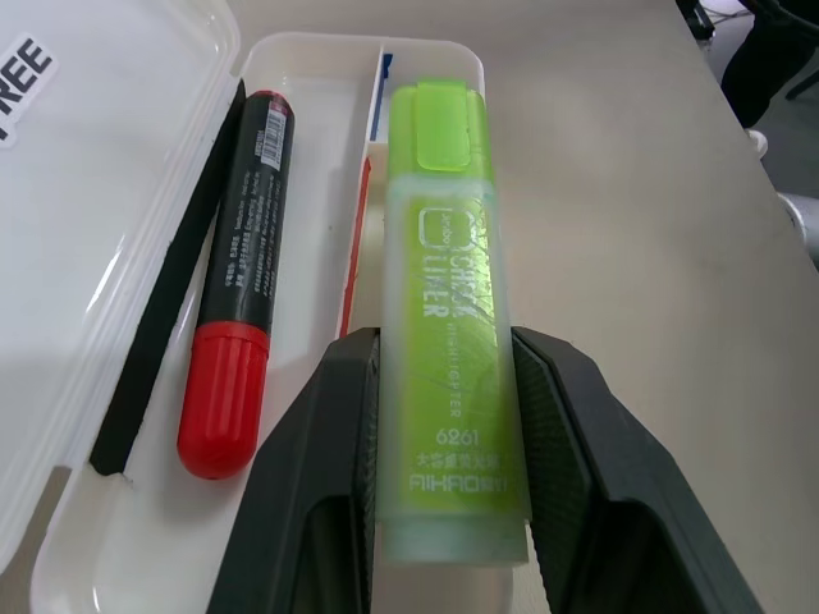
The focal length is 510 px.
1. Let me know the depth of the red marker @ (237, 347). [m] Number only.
0.117
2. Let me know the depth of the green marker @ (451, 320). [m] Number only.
0.091
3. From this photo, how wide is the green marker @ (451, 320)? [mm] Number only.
23
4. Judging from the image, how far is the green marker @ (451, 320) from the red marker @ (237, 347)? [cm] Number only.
5.5
